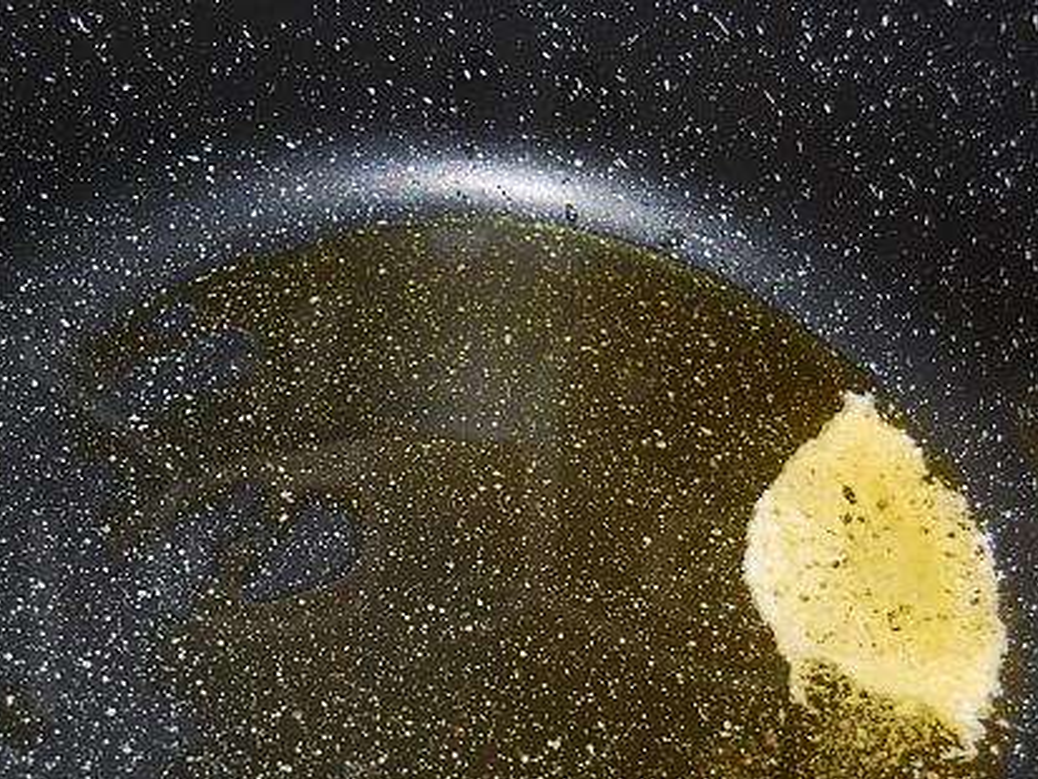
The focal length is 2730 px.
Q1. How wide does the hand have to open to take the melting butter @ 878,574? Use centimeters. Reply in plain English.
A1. The real-world width of the melting butter @ 878,574 is close to 3.3 centimeters.

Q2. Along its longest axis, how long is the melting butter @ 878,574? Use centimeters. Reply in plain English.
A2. Tip to tip, the melting butter @ 878,574 measures about 5.0 centimeters.

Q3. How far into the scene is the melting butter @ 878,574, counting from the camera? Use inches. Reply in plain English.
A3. From the lens, the melting butter @ 878,574 is about 15.4 inches away.

